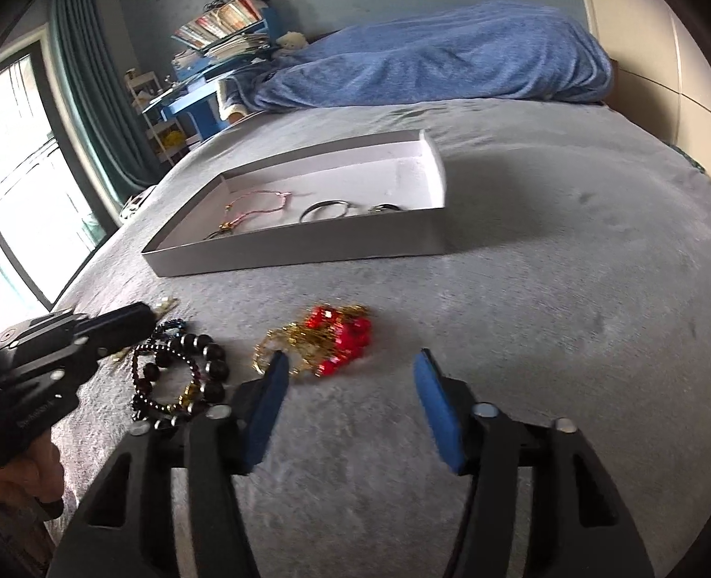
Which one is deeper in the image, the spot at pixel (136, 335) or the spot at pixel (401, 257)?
spot at pixel (401, 257)
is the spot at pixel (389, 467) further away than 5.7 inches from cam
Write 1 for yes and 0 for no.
0
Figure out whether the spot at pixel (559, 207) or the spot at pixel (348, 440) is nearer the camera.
spot at pixel (348, 440)
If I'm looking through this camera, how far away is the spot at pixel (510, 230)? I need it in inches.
7.6
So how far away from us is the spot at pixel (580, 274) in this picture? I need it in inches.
5.8
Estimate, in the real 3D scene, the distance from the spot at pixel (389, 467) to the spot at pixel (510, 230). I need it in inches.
7.2
